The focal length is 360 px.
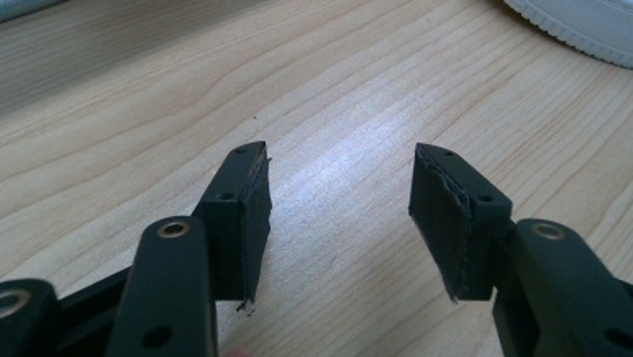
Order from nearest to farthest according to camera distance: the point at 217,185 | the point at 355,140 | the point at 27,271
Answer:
the point at 217,185 < the point at 27,271 < the point at 355,140

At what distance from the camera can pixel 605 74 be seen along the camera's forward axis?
178 millimetres

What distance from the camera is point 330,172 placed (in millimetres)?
134

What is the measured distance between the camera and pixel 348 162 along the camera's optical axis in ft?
0.449

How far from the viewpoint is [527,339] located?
2.62 inches

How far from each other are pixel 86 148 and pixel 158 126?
0.025 metres

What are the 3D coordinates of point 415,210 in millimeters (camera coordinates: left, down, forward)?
(-32, 10, 114)

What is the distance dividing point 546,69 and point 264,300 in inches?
6.74

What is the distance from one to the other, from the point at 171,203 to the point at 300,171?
0.153ft

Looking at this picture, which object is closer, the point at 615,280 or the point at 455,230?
the point at 615,280

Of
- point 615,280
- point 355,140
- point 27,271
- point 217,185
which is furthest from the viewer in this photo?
point 355,140

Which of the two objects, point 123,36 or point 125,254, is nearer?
point 125,254

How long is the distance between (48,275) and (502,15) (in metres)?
0.229

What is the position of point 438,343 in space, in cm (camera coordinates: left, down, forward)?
(-3.9, 5.2, 11.3)

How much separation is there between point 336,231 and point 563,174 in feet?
0.331

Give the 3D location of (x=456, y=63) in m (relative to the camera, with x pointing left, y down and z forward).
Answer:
(-0.066, -0.055, 0.167)

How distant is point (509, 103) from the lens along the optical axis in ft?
0.527

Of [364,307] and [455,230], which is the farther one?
[364,307]

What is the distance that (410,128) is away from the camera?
14.8 centimetres

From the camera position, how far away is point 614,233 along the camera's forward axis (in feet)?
0.452

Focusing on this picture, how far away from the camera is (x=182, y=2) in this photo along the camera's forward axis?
0.162m

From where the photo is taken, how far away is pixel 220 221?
76 mm
